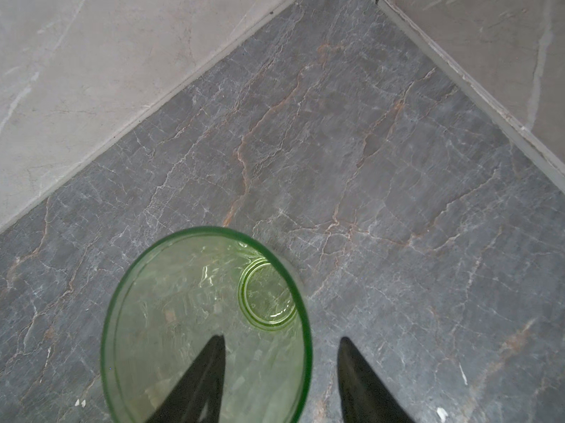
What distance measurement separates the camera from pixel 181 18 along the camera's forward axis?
0.797ft

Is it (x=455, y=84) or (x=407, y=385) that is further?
(x=455, y=84)

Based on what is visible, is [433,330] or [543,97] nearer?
[433,330]

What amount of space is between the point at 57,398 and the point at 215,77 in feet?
1.17

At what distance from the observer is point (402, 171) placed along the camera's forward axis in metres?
0.22

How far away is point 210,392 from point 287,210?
168mm

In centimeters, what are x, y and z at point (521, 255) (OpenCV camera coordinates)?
(19.8, 3.4, 19.6)

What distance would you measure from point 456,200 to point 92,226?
0.37 meters

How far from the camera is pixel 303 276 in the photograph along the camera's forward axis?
22.2cm

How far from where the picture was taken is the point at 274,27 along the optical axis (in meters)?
0.27

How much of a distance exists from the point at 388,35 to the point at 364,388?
0.969ft

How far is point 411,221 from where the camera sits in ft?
0.70

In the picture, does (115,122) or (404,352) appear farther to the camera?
(115,122)

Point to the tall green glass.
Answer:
(195,311)

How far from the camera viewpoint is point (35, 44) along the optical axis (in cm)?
19.7

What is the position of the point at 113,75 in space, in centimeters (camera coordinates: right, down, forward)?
(-17.5, -13.1, 24.6)

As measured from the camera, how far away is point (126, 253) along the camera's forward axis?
0.26m

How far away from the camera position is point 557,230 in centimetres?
19.5
